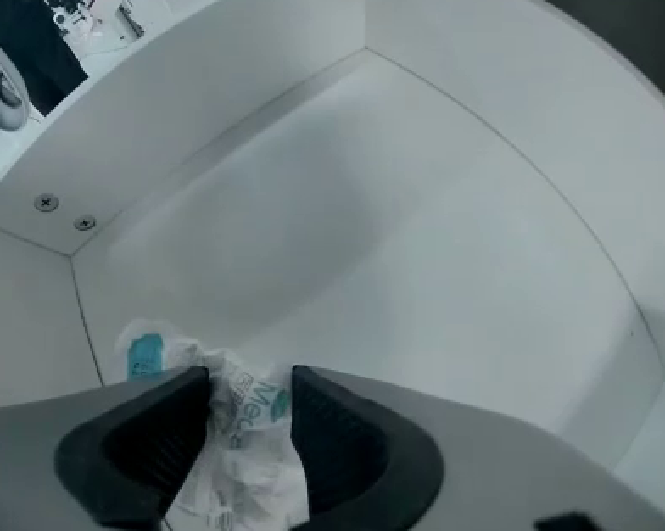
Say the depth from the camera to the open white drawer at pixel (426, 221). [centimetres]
About 25.9 centimetres
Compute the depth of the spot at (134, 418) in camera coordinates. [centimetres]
About 5.3 centimetres
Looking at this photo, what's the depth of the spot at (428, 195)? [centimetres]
About 26.4 centimetres
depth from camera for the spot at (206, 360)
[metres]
About 0.101 metres
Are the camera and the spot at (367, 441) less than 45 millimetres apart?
No
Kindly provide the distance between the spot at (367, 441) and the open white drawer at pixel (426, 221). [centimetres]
About 22.7 centimetres
